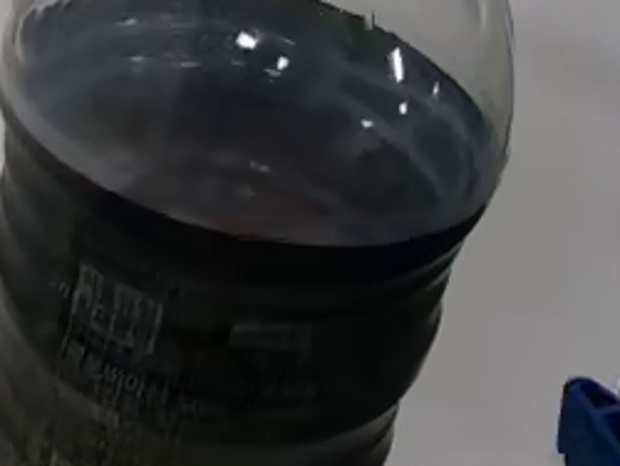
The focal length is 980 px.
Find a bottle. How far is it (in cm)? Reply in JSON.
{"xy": [249, 127], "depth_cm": 10.7}
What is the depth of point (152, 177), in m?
0.109
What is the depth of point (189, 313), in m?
0.114
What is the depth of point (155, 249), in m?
0.112
